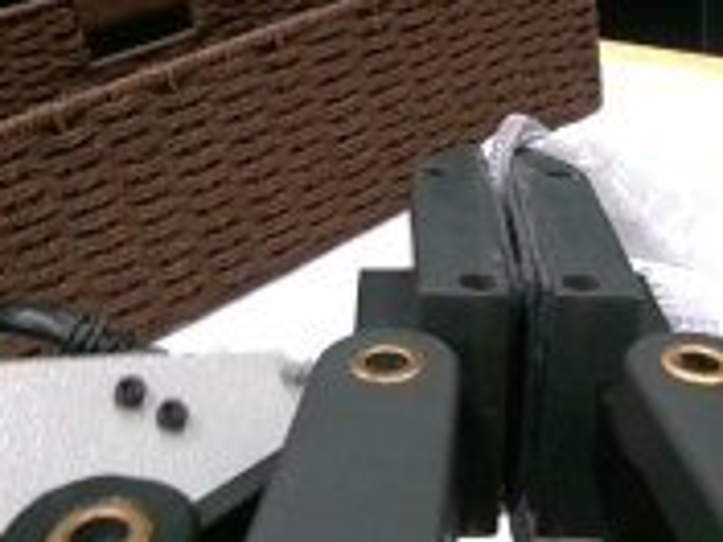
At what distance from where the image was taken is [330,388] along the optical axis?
0.235 feet

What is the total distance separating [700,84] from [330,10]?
0.27 meters

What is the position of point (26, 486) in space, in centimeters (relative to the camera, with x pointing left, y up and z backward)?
(4.8, -3.1, -13.5)

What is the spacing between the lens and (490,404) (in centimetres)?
8.5

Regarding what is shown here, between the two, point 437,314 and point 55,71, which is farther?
point 55,71

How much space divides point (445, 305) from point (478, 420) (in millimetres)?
12

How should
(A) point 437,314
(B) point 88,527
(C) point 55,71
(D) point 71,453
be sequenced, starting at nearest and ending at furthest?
(B) point 88,527, (A) point 437,314, (D) point 71,453, (C) point 55,71

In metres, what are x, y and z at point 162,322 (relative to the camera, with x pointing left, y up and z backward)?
(0.091, -0.023, -0.423)

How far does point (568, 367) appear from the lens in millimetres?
82

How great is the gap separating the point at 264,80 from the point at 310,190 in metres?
0.06

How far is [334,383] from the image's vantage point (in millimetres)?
72

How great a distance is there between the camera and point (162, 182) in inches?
15.75

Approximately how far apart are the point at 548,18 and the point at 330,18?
147 millimetres

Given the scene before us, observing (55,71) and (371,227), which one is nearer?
(371,227)

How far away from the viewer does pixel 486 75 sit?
483 millimetres

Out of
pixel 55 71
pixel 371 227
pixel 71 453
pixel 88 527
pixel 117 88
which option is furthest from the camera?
pixel 55 71

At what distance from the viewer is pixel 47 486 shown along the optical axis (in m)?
0.14

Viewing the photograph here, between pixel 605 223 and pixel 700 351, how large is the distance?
2.3 centimetres

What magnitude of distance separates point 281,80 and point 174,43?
0.26m

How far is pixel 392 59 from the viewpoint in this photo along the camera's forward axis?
44.3cm

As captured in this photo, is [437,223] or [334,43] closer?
[437,223]

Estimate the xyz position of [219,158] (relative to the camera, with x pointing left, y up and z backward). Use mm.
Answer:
(64, 52, -411)

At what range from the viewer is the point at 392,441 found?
0.07 m
